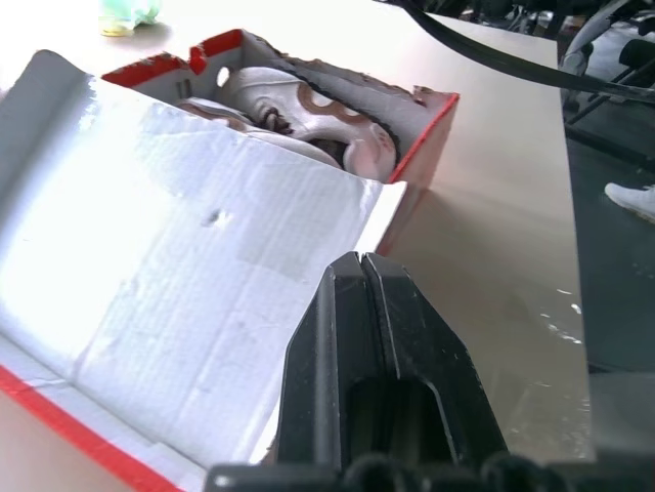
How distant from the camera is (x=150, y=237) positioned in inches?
6.16

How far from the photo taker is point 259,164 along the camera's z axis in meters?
0.159

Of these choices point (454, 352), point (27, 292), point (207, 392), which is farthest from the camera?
point (27, 292)

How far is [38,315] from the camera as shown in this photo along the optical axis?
0.155 m

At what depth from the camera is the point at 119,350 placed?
139 mm

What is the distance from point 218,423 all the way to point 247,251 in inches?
2.24

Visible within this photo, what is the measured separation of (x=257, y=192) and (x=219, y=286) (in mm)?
38

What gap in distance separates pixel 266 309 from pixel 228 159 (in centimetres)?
6.6

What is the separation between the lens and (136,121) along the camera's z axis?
0.187 m

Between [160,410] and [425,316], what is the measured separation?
10.1 centimetres

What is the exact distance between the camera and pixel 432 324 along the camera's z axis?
66mm

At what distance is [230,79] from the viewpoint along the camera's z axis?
252mm

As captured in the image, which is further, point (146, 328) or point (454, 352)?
point (146, 328)

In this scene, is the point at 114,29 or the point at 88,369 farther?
the point at 114,29

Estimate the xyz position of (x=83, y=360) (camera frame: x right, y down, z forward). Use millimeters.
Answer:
(-86, 40, 141)

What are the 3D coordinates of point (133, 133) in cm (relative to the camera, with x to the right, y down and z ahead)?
(-9.0, -5.3, 18.5)

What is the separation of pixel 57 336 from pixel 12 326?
0.078 feet

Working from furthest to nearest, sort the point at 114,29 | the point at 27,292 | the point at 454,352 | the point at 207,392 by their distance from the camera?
the point at 114,29 → the point at 27,292 → the point at 207,392 → the point at 454,352

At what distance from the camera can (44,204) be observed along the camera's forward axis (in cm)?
17.8

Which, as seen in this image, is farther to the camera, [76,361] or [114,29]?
[114,29]

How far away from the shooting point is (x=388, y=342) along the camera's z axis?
2.41 inches

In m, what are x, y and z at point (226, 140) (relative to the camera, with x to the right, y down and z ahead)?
(-0.042, -0.044, 0.167)

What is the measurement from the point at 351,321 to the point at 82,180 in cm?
16.9
